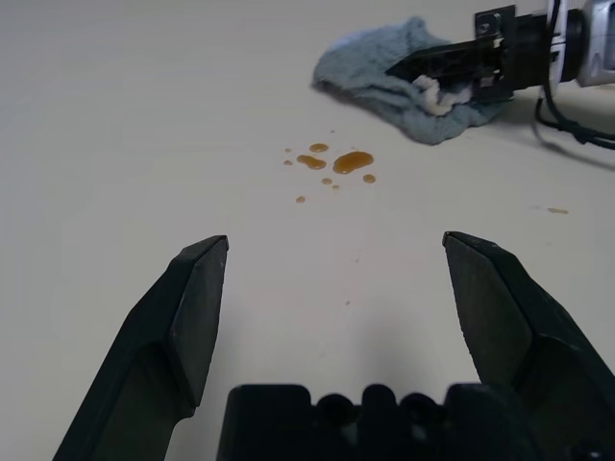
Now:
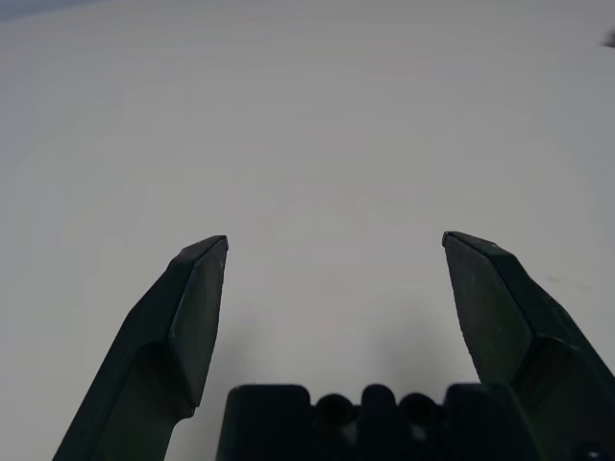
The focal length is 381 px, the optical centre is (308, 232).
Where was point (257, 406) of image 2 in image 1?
on the gripper
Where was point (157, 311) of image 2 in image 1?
on the gripper
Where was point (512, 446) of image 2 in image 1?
on the gripper
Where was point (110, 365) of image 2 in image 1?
on the gripper
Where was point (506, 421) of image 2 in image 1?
on the gripper
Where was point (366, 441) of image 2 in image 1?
on the gripper
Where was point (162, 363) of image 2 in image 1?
on the gripper
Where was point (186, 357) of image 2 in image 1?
on the gripper
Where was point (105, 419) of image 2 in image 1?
on the gripper
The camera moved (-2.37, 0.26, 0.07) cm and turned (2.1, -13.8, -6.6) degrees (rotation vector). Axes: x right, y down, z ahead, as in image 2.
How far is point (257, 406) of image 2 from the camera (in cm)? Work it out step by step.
In image 1: it moves with the camera, so can't triangulate
Estimated depth: about 6.2 cm
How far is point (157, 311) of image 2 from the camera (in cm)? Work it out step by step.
In image 1: it moves with the camera, so can't triangulate
Estimated depth: about 7.9 cm
